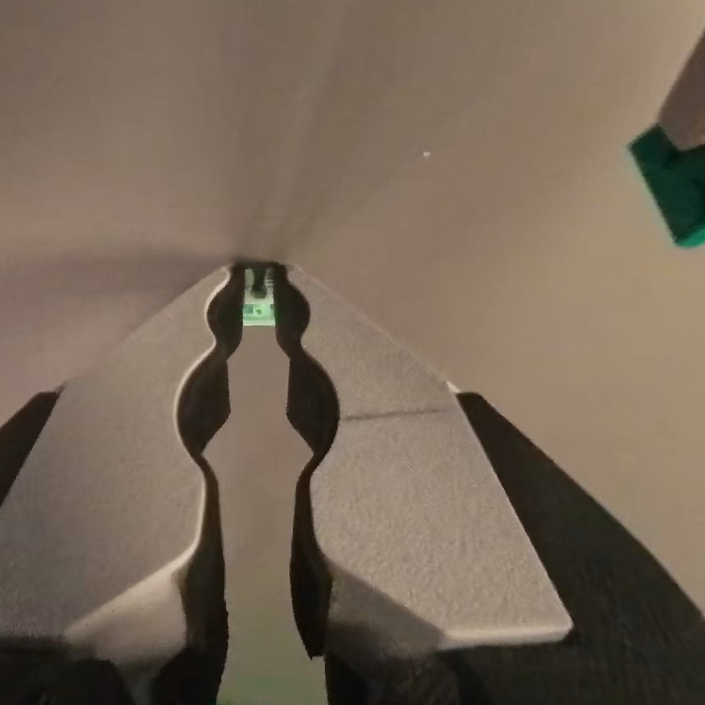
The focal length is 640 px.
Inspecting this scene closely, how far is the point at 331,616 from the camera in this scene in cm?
7.3

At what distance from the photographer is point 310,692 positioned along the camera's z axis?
11.26 inches

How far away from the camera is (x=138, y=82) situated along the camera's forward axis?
0.121 metres

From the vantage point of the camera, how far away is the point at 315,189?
142 millimetres

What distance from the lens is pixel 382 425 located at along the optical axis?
0.092 metres

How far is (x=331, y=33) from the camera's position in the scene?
123mm

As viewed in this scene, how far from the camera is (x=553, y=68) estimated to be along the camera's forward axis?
13.5 centimetres

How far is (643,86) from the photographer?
141 mm

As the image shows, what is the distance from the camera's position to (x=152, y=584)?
0.219 feet
